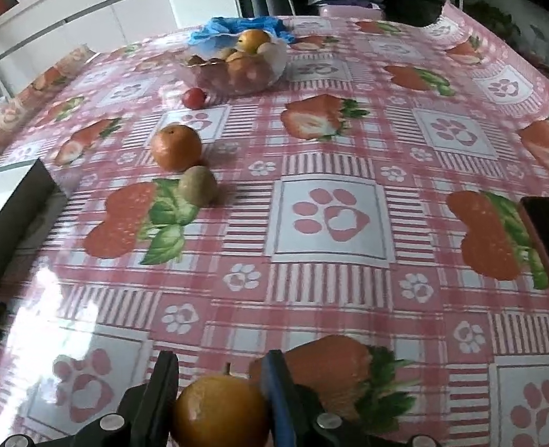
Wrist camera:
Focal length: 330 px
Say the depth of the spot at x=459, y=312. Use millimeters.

roughly 151 mm

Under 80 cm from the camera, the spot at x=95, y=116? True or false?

true

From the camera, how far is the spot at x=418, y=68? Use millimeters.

roughly 368 mm

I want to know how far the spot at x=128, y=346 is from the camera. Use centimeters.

roughly 15.0 cm

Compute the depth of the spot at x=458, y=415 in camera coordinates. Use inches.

roughly 4.6 in

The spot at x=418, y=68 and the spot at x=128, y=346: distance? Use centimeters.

roughly 44.5 cm

